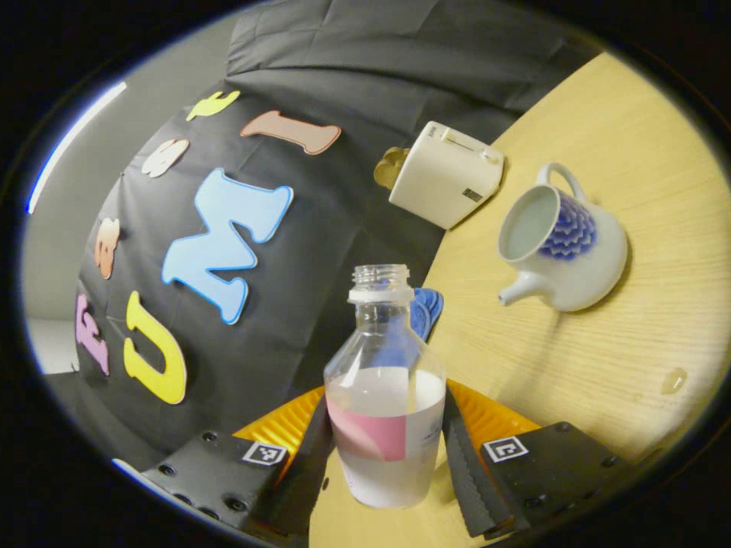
the depth at the open teapot @ (x=562, y=248)? Give it in cm. Roughly is fine. Number only.

9

the depth at the spot at pixel (x=301, y=277)? Give it in cm. Roughly is fine. Number only.

54

the depth at the spot at pixel (x=370, y=426)? Give it in cm. Roughly is fine. Number only.

9

the depth at the spot at pixel (x=295, y=387)? Give it in cm. Roughly is fine. Number only.

51

the depth at the spot at pixel (x=566, y=173)? Give it in cm. Roughly is fine. Number only.

11

the depth at the spot at pixel (x=569, y=286)? Give it in cm. Roughly is fine. Number only.

10

I'd like the distance from the camera to the spot at pixel (x=231, y=121). Give it in cm. Roughly is fine. Number only.

59

